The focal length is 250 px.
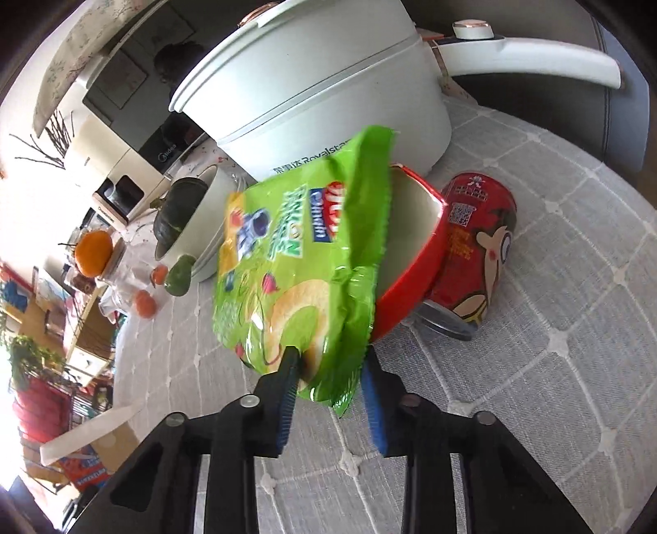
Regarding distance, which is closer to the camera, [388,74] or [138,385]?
[388,74]

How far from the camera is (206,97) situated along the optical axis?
11.8 centimetres

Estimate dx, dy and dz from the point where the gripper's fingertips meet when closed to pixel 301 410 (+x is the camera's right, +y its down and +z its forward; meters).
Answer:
(-0.021, 0.048, 0.033)

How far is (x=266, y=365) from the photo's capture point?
0.138 meters

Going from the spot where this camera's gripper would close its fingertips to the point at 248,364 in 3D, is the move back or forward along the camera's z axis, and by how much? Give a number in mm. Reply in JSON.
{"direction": "forward", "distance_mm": 28}

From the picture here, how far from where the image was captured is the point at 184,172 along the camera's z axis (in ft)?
1.271

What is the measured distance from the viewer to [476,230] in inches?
4.09

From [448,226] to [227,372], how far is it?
214 millimetres

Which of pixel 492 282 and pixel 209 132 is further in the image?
pixel 209 132

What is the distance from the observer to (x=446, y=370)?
0.419 ft

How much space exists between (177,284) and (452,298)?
25.4 cm

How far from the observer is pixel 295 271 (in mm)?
124

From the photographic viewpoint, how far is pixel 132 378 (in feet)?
1.035

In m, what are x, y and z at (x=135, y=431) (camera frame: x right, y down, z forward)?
(-0.295, 0.215, 0.251)

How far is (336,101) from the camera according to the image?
0.403 ft

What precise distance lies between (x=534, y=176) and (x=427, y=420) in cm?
20.2

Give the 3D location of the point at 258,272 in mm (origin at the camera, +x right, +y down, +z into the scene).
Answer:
(-44, -10, 152)

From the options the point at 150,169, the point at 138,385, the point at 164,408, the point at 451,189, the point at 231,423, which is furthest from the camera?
the point at 150,169

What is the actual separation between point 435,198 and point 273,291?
0.310ft

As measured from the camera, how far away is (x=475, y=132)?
19.1cm

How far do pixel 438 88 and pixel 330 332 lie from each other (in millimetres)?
212

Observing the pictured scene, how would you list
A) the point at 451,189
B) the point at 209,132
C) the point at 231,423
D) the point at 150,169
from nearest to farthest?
1. the point at 231,423
2. the point at 451,189
3. the point at 209,132
4. the point at 150,169

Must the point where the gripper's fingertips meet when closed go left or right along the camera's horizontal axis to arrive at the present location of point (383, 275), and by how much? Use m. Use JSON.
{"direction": "right", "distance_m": 0.020}

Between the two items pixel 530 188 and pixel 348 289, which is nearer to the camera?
pixel 348 289

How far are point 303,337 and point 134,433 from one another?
0.370 m

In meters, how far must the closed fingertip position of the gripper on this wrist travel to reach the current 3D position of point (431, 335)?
0.061

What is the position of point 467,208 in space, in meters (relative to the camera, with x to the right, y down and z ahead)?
(0.068, -0.040, 0.109)
